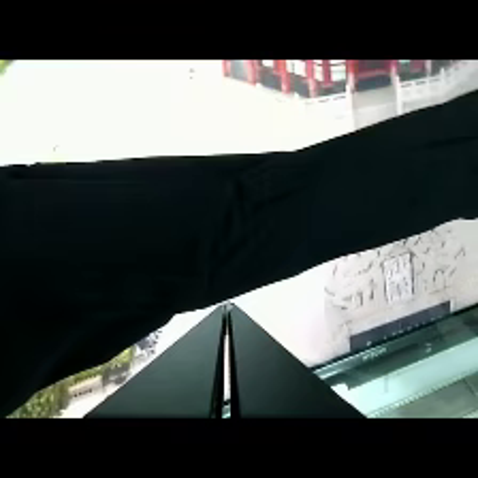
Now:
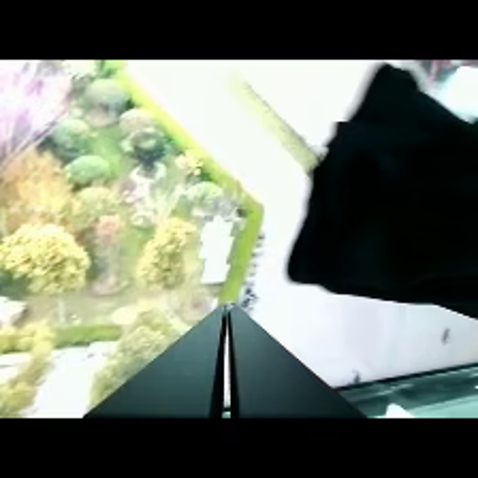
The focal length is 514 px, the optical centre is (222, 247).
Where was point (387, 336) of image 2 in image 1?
[328, 319]
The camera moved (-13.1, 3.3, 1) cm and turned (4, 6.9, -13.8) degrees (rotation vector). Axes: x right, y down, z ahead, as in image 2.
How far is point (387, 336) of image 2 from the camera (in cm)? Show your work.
Match in image 1: (328, 319)
Lens distortion: small
Without the rotation = (328, 319) rotated by (-4, -6.9, 13.8) degrees = (242, 370)
Shift in x = 242 - 387 = -145 px
Pixels from centre = 242 - 222 = 20 px
Depth = (focal length * move right - pixels from centre * move ahead) / shift = (514 * (-13.1) - 20 * 1) / (-145) = (-6733.4 - 20) / (-145) = -6753.4 / (-145) = 46.6 cm
